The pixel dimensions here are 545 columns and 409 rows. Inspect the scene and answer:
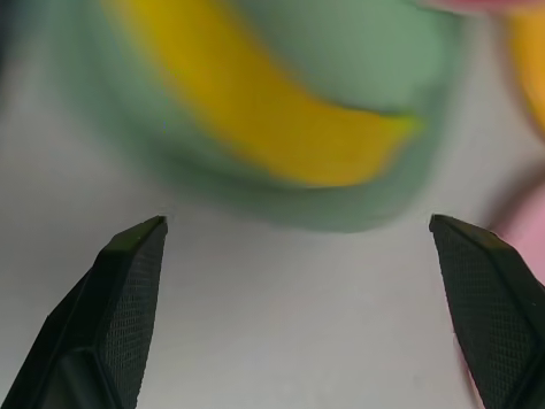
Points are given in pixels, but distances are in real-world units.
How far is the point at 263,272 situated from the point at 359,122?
95mm

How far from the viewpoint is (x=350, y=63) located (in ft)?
0.793

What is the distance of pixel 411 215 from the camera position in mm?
256

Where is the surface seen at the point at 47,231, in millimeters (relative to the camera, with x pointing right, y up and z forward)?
(-98, -12, 194)

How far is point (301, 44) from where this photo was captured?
23.1 centimetres

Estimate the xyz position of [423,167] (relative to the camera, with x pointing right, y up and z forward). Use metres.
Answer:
(0.086, 0.021, 0.260)

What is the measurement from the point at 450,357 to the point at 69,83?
250 mm

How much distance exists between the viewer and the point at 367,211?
9.68 inches

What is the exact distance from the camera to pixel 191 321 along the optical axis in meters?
0.217

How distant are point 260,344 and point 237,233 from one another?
0.057m

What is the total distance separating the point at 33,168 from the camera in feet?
0.632

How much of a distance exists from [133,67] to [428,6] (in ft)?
0.561

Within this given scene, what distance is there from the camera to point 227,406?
221 mm

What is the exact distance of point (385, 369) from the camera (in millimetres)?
251

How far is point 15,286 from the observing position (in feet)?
0.624

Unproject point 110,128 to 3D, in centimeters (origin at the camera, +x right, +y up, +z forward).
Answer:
(-7.2, 3.4, 20.1)

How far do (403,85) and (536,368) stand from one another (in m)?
0.201

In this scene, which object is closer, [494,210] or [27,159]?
[27,159]

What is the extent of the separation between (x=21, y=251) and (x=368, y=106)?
7.24 inches
